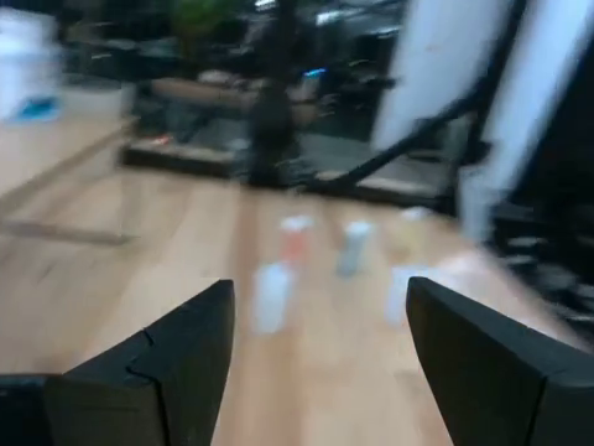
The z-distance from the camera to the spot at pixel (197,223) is 566 mm.
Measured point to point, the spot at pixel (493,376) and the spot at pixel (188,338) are 54 mm apart.
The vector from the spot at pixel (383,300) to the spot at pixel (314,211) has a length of 263 mm.
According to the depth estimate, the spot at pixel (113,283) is 398 mm from the camera.
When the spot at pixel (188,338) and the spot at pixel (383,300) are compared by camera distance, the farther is the spot at pixel (383,300).
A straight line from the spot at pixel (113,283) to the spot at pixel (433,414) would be 321 mm long.
